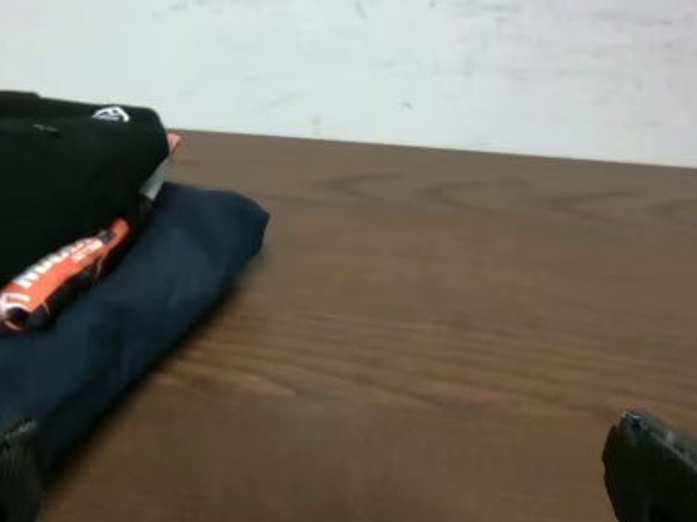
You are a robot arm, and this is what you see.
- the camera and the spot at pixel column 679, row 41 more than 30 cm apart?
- Yep
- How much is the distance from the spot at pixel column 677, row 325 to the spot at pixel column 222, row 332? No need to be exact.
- Approx. 29 cm
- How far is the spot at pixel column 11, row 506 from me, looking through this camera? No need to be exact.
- Approx. 9 cm
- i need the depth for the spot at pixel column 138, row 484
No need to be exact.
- Approx. 27 cm
